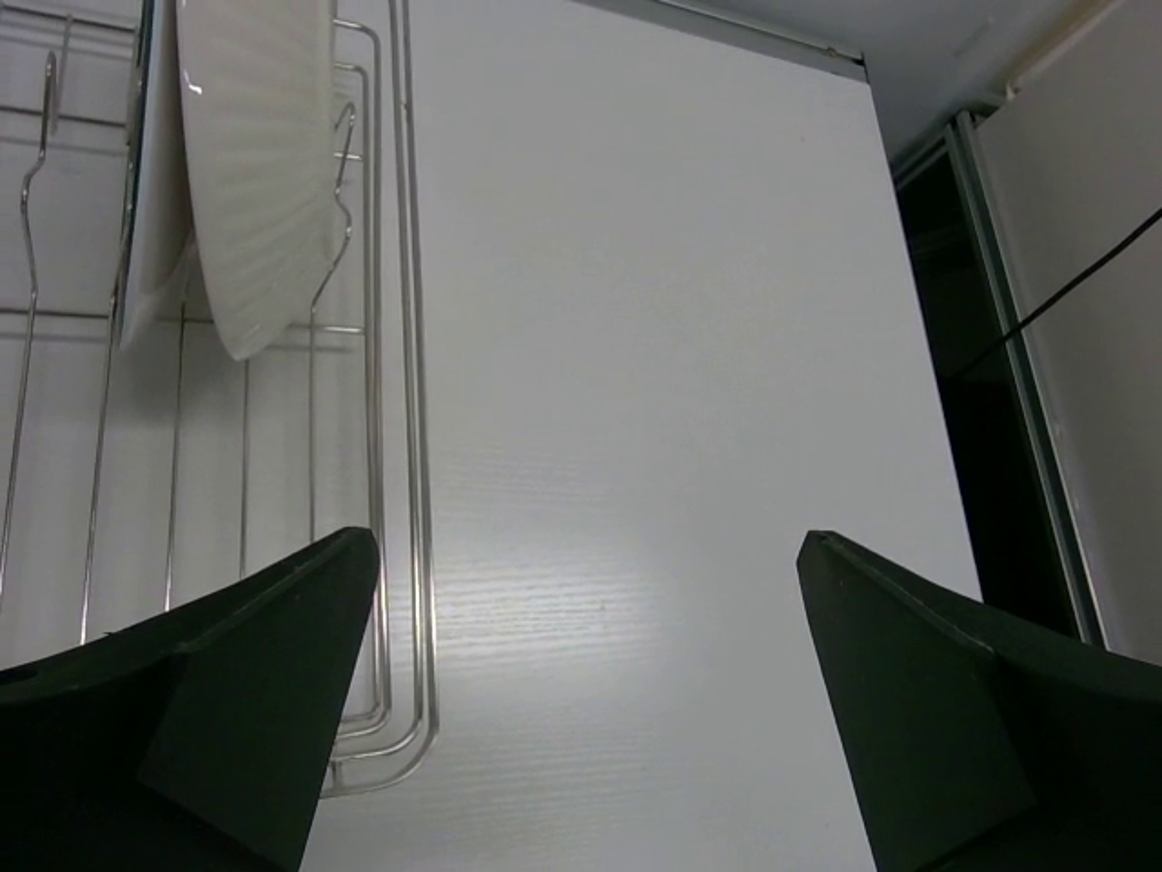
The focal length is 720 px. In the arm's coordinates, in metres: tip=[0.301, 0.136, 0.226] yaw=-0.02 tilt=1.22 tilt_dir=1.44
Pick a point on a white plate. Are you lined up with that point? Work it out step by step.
White plate: pixel (256, 55)
Spot straight below the gripper: (439, 642)
Gap right in the picture ~ -0.090 m
Gap up in the picture ~ 0.157 m
Picture right, in the arm's axes = (cos(yaw), sin(yaw)) = (cos(-0.02), sin(-0.02)) = (1.000, -0.020)
Picture up, in the arm's axes = (-sin(yaw), cos(yaw)) = (0.020, 1.000)
Move = gap right * picture right + gap up * picture up = -0.090 * (1.000, -0.020) + 0.157 * (0.020, 1.000) = (-0.087, 0.159) m
New position = tip + move = (0.301, 0.136) + (-0.087, 0.159) = (0.214, 0.295) m
Length of the move = sqrt((-0.087)**2 + 0.159**2) = 0.181 m
Lined up (within 0.02 m)? 0.181 >= 0.02, so no
